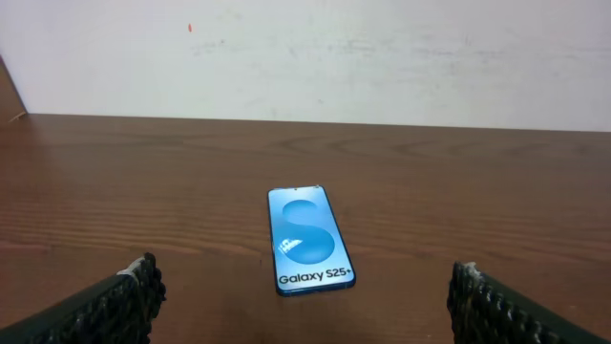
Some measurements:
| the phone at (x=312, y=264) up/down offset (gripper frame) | down 5 inches |
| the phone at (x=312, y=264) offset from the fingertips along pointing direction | 6 inches |
